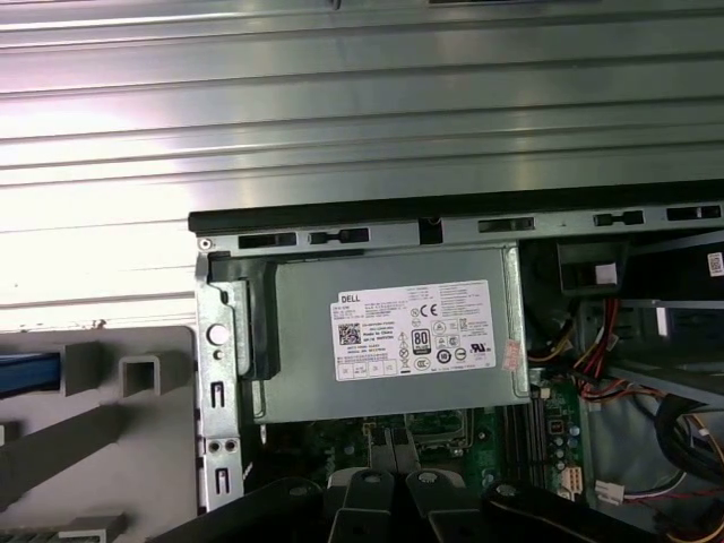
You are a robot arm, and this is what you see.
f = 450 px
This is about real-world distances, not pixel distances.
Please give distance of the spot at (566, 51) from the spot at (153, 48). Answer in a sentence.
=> A string stretched from the spot at (566, 51) to the spot at (153, 48) would measure 0.361 m.
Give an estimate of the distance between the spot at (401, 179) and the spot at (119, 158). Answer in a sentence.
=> Taking depth into account, the spot at (401, 179) and the spot at (119, 158) are 0.241 m apart.
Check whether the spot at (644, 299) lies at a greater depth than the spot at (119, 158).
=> No.
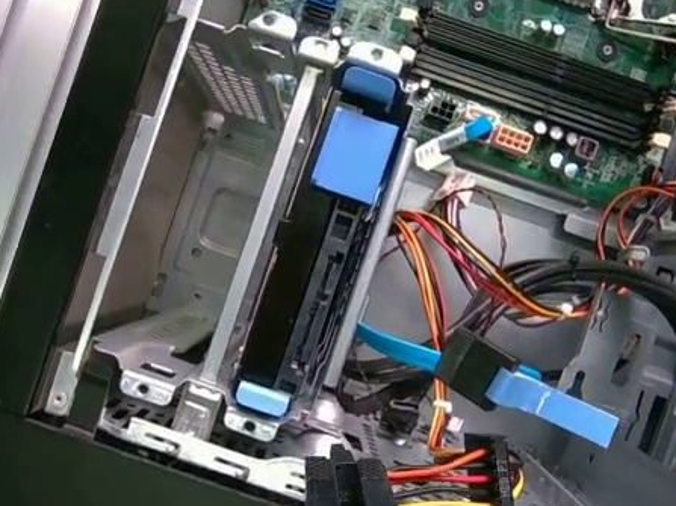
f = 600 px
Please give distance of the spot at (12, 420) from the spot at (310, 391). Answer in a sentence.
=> A string stretched from the spot at (12, 420) to the spot at (310, 391) would measure 0.091 m.
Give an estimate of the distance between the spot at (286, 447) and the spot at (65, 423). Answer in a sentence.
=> Taking depth into account, the spot at (286, 447) and the spot at (65, 423) are 0.068 m apart.
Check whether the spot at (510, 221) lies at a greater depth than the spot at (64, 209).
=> Yes.
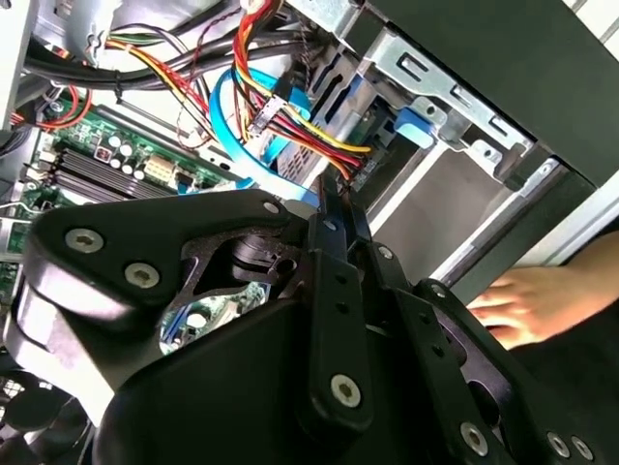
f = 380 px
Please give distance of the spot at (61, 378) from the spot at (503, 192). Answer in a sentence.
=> A string stretched from the spot at (61, 378) to the spot at (503, 192) would measure 0.182 m.
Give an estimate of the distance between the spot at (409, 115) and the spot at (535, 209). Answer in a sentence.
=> Taking depth into account, the spot at (409, 115) and the spot at (535, 209) are 0.073 m apart.
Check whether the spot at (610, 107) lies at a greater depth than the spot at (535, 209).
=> No.
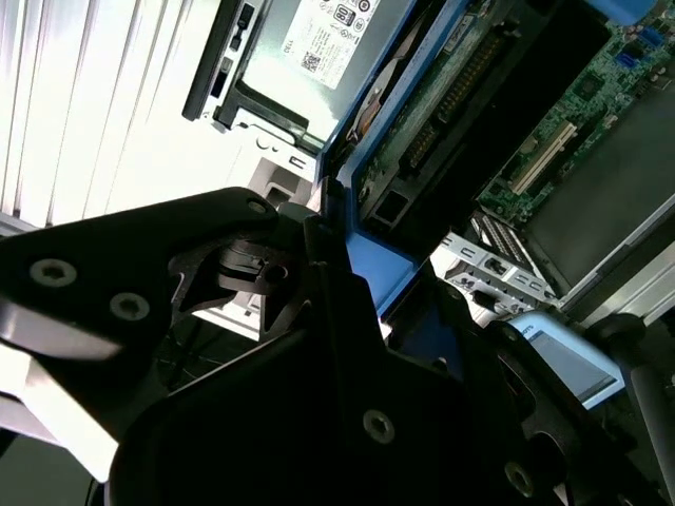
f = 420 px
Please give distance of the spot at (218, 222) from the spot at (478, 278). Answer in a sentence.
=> A string stretched from the spot at (218, 222) to the spot at (478, 278) would measure 0.329 m.
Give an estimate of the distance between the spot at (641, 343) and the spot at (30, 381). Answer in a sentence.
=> Taking depth into account, the spot at (641, 343) and the spot at (30, 381) are 0.697 m apart.
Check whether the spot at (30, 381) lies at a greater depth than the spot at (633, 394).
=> No.
